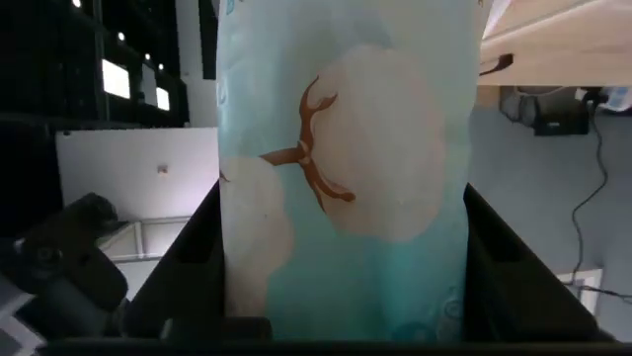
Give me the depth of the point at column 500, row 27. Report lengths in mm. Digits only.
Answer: 343
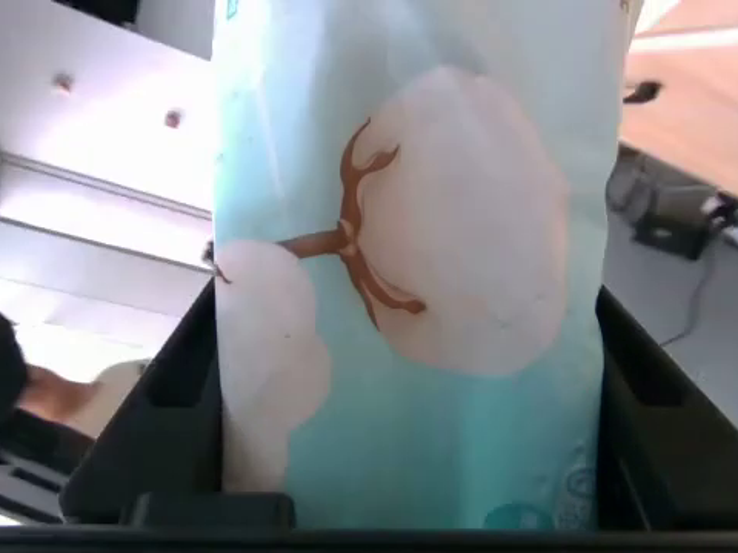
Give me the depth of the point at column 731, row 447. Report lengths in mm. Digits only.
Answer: 71
